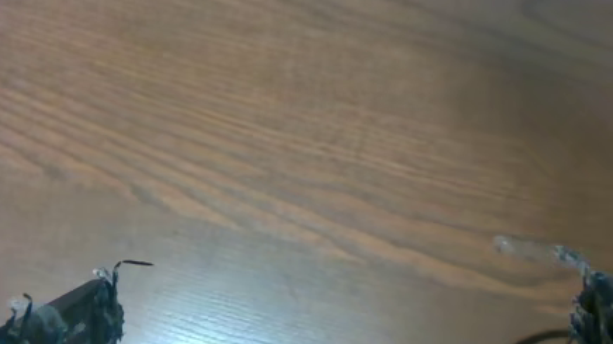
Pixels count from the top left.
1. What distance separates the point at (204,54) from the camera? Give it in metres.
The estimated depth of the point at (204,54) from the camera is 0.41 m.
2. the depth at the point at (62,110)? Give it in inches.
The camera is separated from the point at (62,110) by 16 in.
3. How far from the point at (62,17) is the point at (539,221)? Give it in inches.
Between the point at (539,221) and the point at (62,17), the distance is 18 in.
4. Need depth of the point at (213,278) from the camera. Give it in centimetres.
From the lens, the point at (213,278) is about 39 cm away.
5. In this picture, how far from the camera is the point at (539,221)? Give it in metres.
Measured from the camera, the point at (539,221) is 0.37 m away.
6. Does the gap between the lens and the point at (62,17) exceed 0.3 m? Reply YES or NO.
YES
